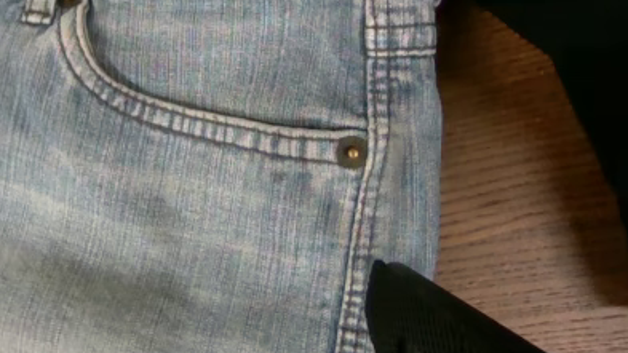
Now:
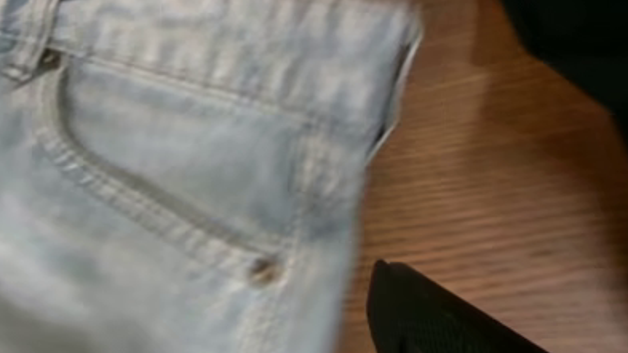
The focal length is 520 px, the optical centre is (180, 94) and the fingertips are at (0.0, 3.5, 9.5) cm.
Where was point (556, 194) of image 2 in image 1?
[500, 145]
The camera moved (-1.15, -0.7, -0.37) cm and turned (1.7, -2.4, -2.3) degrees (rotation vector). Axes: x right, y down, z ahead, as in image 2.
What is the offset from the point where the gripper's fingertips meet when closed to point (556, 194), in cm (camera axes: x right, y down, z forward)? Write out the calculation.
Match in image 1: (500, 145)
Lens distortion: small, but the parallax is too slight for a reliable depth
Depth by eye ≈ 17.5 cm
Right of the camera ≈ 12.8 cm
Down from the camera ≈ 3.4 cm
Offset = (right, down, depth) - fingertips = (12.8, 3.4, 17.5) - (0.0, 3.5, 9.5) = (12.8, -0.1, 8.0) cm
Would the fingertips close on that exact spot? no
